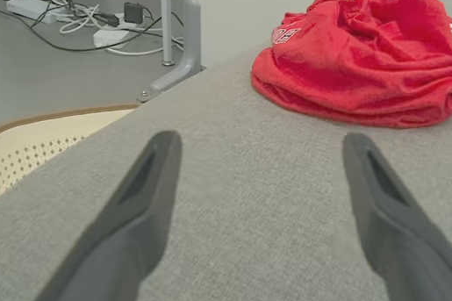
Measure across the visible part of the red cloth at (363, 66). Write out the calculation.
Physical size ≈ 16.3 cm
Opposite edges: (291, 109), (450, 17)
Apparent size = √((450 − 291)² + (109 − 17)²) = 184 px
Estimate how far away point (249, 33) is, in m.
1.002
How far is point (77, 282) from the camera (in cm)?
6.4
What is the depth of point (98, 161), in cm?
30.7
